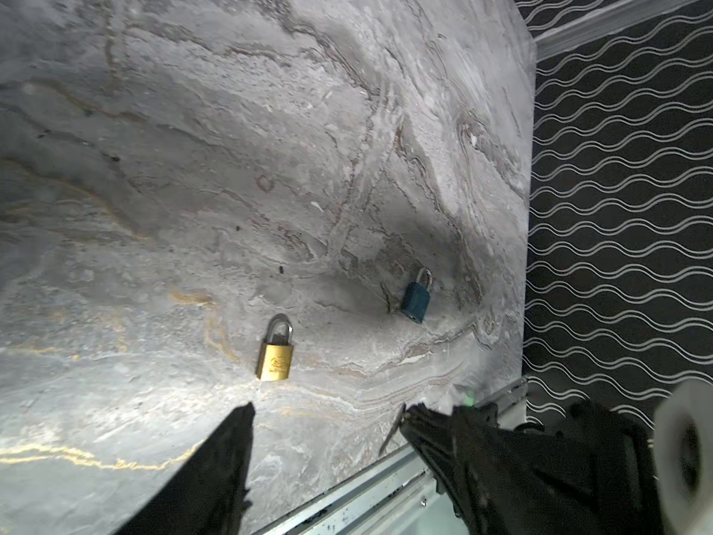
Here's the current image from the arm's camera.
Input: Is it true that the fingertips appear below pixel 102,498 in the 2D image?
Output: No.
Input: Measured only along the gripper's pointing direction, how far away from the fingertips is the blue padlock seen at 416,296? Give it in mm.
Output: I'd say 227 mm.
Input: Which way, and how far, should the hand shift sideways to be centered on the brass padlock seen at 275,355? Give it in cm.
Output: Close to 5.7 cm to the left.
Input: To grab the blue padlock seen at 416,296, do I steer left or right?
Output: I'm going with right.
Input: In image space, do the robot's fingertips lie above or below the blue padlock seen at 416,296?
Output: In the 2D image, the robot's fingertips are below the blue padlock seen at 416,296.
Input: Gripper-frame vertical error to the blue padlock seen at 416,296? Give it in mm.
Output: Shift 113 mm down.
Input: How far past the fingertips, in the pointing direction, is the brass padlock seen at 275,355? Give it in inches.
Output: Around 4.2 in forward.
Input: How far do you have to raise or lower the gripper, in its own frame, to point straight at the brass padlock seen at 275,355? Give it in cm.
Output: Move 7.9 cm down.
